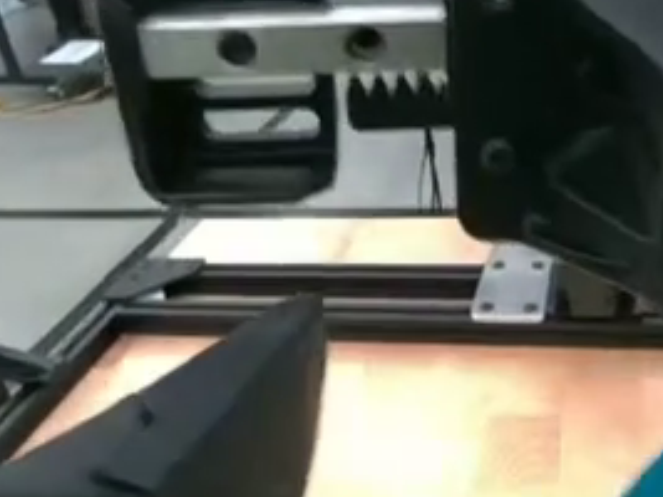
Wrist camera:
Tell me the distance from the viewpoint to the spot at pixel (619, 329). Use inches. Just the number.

20

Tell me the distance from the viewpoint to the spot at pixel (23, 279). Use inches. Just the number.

105

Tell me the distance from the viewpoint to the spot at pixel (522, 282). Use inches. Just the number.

22

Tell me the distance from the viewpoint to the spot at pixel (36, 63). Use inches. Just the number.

167

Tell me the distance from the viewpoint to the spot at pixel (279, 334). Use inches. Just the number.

4

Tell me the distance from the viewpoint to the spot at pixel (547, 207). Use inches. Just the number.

5

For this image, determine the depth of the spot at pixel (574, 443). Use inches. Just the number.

18

